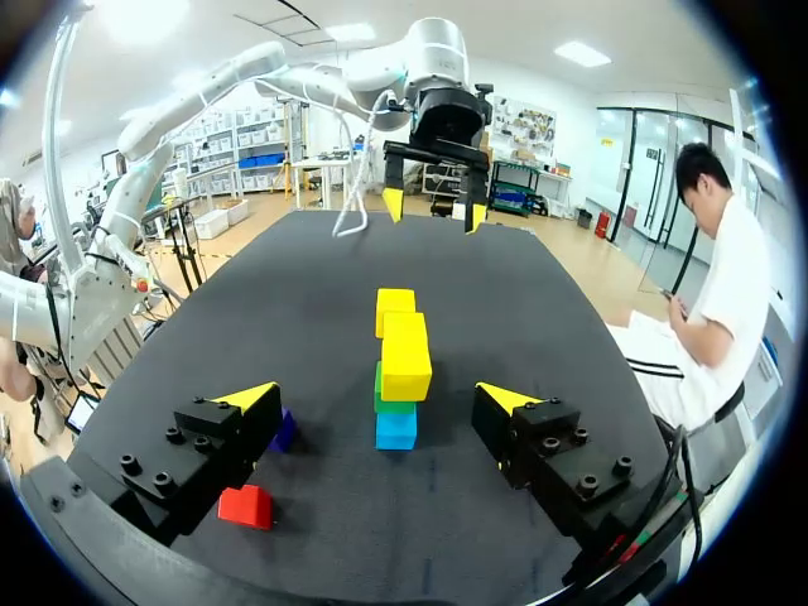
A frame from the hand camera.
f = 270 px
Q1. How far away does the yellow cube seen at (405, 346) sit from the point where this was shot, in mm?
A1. About 172 millimetres from the camera.

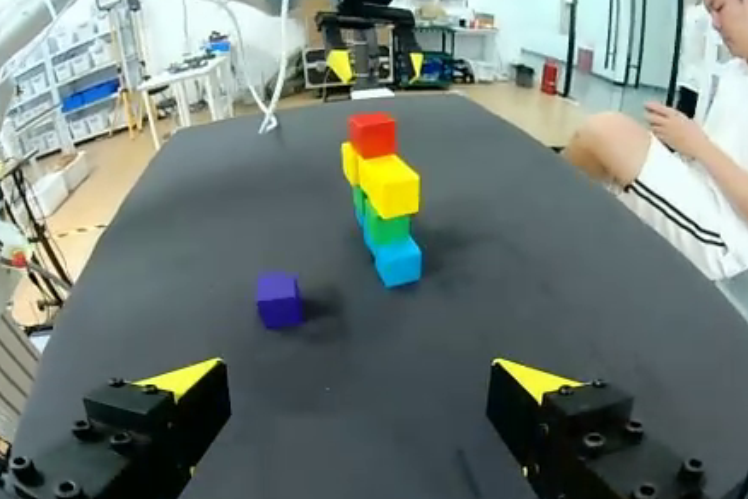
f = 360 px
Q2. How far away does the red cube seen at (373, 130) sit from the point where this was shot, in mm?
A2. About 279 millimetres from the camera.

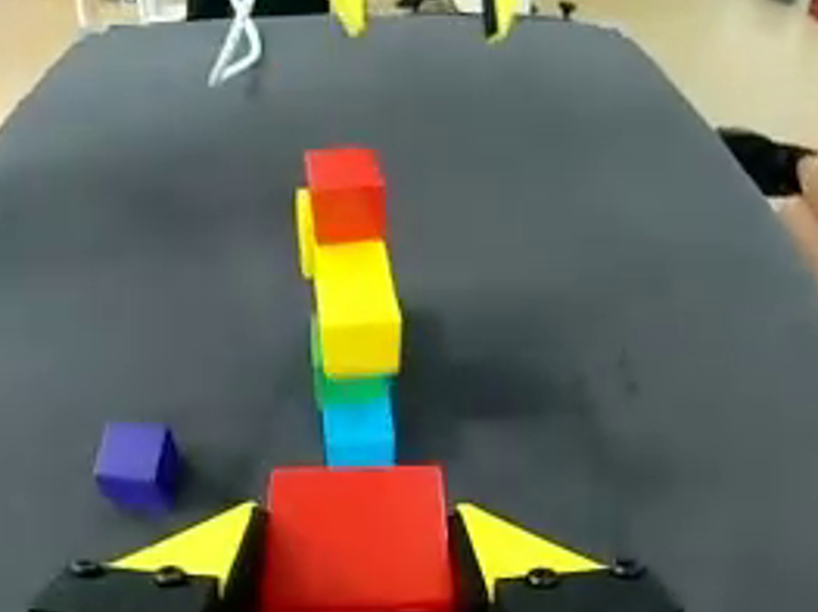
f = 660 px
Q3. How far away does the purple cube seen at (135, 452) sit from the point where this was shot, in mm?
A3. About 266 millimetres from the camera.

